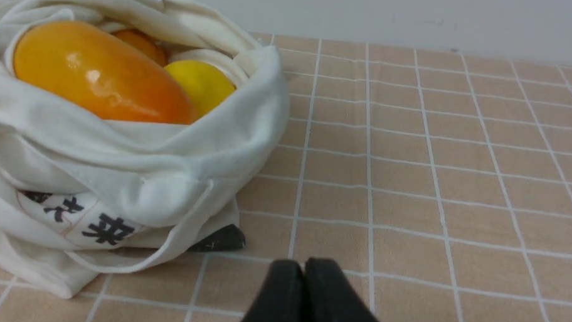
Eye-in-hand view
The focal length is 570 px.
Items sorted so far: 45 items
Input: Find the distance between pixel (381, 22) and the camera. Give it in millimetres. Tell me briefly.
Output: Depth: 578 millimeters.
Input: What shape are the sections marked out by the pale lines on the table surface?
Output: Four-sided, like rectangles
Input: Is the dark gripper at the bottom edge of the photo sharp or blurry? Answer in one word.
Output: Blurry
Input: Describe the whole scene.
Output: A white bag holding orange and yellow rounded items sits at the left on a brown surface marked with a grid of pale lines. The rest of the surface is mostly empty, and the dark tips of a gripper show at the bottom edge.
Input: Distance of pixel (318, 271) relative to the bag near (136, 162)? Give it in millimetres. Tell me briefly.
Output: approx 179 millimeters
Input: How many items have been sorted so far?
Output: 45 items
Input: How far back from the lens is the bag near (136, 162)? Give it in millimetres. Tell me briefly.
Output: Estimated at 259 millimeters.
